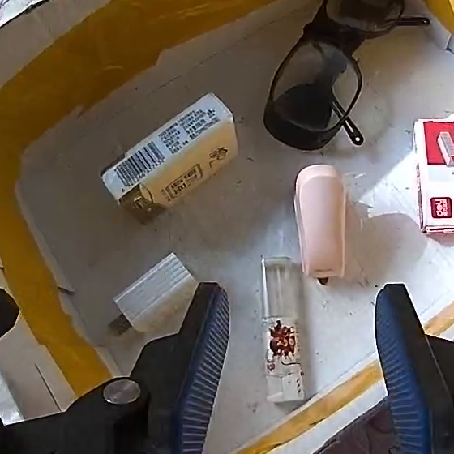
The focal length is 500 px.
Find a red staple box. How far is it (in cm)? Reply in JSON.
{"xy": [451, 177], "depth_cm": 28.9}
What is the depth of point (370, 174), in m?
0.305
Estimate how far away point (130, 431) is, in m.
0.068
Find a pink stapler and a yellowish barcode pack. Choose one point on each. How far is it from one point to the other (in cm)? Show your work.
Pink stapler: pixel (321, 219), depth ≈ 25.7 cm
Yellowish barcode pack: pixel (171, 162), depth ≈ 24.9 cm
Gap in the image plane ≈ 8.2 cm
Depth gap = 25.7 − 24.9 = 0.8 cm
Straight-line distance = √(gap in the image plane² + depth gap²) = √(8.2² + 0.8²) = 8.2 cm
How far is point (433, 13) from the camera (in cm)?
32.4
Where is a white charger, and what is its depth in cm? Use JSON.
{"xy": [155, 292], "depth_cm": 24.5}
